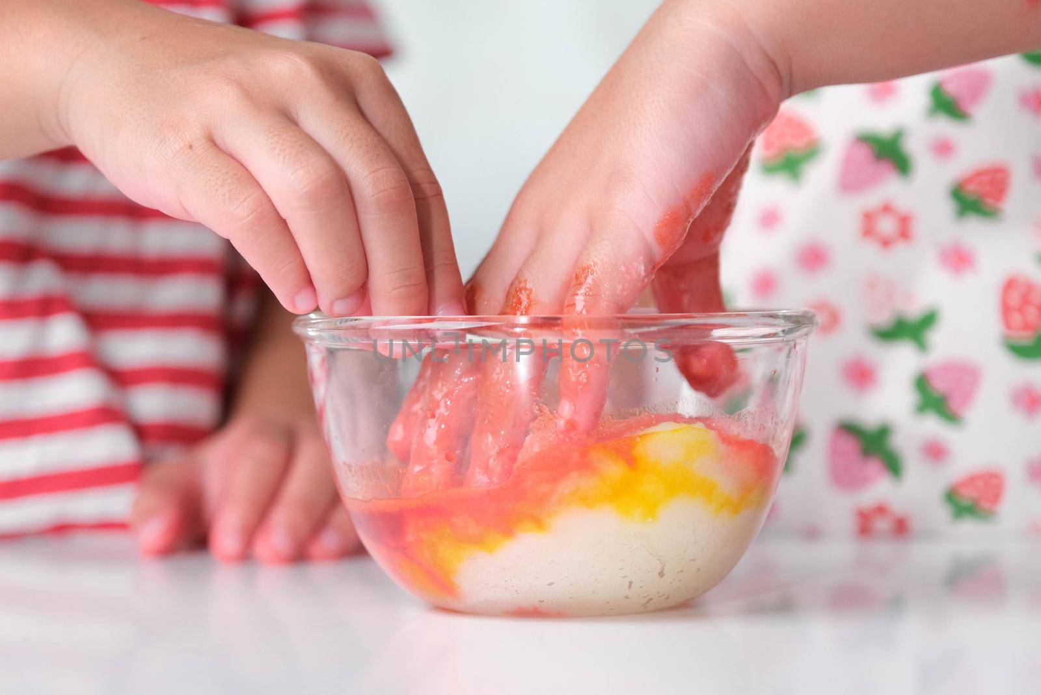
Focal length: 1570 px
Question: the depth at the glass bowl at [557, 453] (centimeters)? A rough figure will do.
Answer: 39 cm

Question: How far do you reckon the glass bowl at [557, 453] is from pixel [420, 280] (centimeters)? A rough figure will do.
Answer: 6 cm

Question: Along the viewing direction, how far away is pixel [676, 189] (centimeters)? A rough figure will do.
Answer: 39 cm

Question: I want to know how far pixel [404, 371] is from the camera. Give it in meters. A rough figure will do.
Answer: 0.40 m

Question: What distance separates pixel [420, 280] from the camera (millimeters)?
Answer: 400 mm

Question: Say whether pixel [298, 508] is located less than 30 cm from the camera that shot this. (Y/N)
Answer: N

